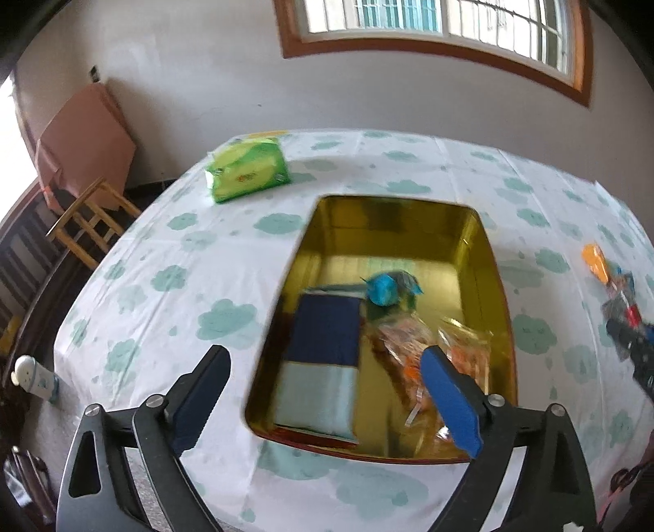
**Question:** depth from camera for point (x=224, y=118)
Use meters. Just the number.
**Answer:** 1.209

**Question:** Who's closer to the camera, point (x=336, y=400) or point (x=146, y=389)?
**Answer:** point (x=336, y=400)

**Question:** Between point (x=406, y=125) and point (x=258, y=150), which is at greater depth?
**Answer:** point (x=406, y=125)

**Question:** I need the actual distance from point (x=336, y=400) to point (x=523, y=182), not the on-screen one. Use meters. Just the number.
**Answer:** 0.503

**Question:** please estimate depth for point (x=513, y=230)
Use meters. Just the number.
**Answer:** 0.274

**Question:** What's the distance from my viewpoint to point (x=523, y=182)? Use meters. Just the number.
**Answer:** 0.351

